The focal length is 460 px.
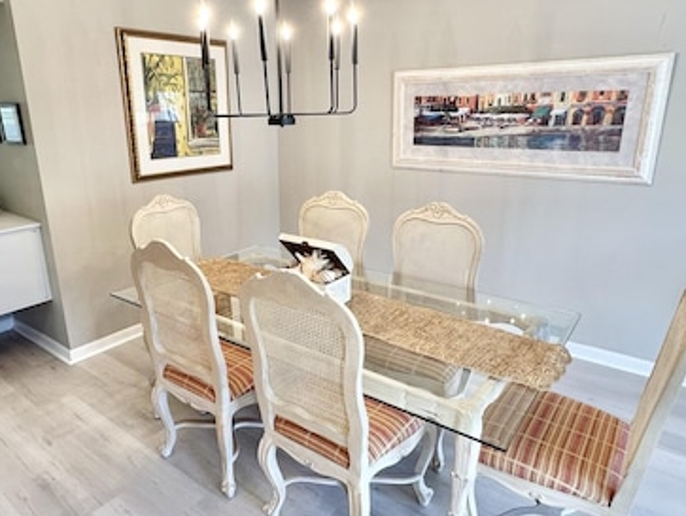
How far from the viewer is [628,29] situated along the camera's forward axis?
2565 millimetres

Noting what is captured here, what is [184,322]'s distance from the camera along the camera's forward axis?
5.79ft

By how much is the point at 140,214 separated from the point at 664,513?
9.05 ft

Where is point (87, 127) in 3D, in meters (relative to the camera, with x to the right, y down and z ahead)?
(-1.57, -0.80, 2.69)

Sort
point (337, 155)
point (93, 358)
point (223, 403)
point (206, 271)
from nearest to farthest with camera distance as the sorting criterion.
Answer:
point (223, 403)
point (206, 271)
point (93, 358)
point (337, 155)

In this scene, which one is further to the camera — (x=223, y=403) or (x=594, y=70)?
(x=594, y=70)

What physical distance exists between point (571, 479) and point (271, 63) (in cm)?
356

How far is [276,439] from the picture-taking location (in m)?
1.69

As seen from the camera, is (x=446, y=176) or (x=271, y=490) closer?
(x=271, y=490)

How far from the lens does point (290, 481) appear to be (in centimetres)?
184

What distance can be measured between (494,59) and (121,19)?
232cm

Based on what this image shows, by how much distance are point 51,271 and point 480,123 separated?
2.86m

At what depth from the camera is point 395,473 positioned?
6.94 ft

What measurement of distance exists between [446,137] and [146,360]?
8.14ft

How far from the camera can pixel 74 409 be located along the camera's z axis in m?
2.41

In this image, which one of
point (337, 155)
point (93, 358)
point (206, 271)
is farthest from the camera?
point (337, 155)

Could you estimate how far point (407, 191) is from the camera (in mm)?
3437

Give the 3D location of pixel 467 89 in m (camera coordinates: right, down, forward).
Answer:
(0.78, -1.08, 3.04)

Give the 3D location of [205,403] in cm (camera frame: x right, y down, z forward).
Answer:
(-58, 60, 187)

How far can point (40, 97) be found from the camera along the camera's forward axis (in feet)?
8.03

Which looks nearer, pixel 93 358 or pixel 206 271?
pixel 206 271

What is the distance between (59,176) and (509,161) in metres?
2.76

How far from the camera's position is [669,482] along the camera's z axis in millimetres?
2123
